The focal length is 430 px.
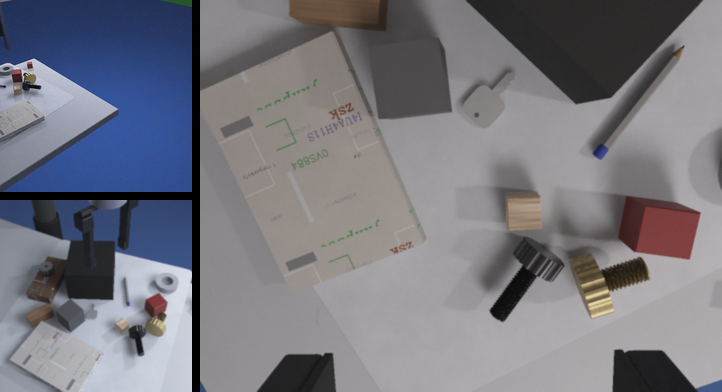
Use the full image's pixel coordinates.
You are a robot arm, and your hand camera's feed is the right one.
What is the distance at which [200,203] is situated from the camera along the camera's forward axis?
36.5cm

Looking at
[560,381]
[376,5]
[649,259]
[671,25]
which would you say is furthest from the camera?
[560,381]

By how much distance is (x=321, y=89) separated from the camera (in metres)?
0.326

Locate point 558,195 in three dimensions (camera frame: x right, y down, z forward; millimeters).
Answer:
(79, -1, 347)

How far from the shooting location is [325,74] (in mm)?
324

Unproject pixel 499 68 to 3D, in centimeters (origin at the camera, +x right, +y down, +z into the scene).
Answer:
(3.0, -9.9, 33.3)

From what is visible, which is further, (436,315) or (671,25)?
(436,315)

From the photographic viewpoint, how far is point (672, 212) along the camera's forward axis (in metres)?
0.305

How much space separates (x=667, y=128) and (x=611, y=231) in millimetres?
92

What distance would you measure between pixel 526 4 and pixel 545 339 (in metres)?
0.270

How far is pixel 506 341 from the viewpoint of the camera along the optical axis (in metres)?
0.372

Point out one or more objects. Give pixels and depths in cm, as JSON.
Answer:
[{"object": "key", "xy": [487, 102], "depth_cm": 33.4}, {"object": "pencil", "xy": [638, 103], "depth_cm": 32.4}, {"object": "book", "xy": [312, 162], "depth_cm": 33.6}, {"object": "bolt", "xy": [534, 265], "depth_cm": 32.1}, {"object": "block", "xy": [523, 210], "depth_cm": 32.5}]

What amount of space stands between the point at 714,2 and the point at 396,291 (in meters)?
0.337

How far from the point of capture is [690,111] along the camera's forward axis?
0.331 m

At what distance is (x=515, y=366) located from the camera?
0.375 meters

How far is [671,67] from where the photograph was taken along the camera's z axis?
318mm

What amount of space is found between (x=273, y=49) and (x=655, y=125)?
30.9 centimetres
